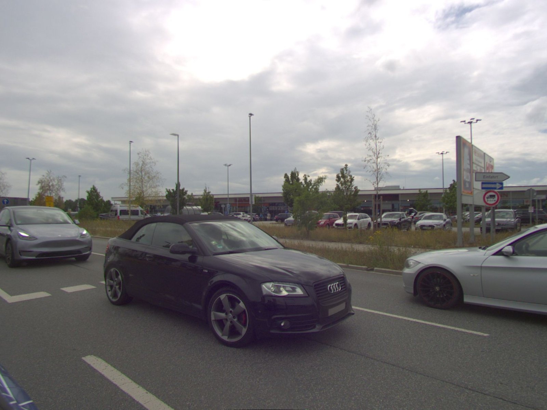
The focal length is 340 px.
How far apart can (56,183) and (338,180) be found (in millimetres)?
35655

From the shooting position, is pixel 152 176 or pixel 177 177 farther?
pixel 152 176

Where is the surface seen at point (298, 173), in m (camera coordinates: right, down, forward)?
(2.06, -2.54, 28.17)

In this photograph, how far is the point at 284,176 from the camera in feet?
92.2

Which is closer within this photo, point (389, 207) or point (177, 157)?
point (177, 157)

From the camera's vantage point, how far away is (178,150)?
84.0 feet

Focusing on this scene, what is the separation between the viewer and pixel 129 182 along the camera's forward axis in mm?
30606

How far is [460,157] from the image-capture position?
47.1ft

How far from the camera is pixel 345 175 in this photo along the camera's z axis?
81.6 feet

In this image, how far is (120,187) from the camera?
30.9m

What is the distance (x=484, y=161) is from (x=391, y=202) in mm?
58151

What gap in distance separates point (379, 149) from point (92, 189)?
1638 inches

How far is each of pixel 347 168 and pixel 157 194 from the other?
1817 cm

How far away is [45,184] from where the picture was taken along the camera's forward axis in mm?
41231

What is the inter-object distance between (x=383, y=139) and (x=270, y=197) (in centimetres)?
6165

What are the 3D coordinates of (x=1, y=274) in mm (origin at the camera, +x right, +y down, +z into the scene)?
(-6367, 1582, 7895)

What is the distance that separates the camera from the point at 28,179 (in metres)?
54.9

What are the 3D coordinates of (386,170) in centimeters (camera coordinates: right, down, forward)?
(585, -174, 1769)

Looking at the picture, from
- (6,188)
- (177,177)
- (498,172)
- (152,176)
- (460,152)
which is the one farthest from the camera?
(6,188)

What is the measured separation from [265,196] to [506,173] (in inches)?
2630

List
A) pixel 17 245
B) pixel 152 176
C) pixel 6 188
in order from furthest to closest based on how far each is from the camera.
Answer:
pixel 6 188
pixel 152 176
pixel 17 245

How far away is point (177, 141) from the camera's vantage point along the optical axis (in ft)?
83.9

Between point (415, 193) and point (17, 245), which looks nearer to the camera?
point (17, 245)
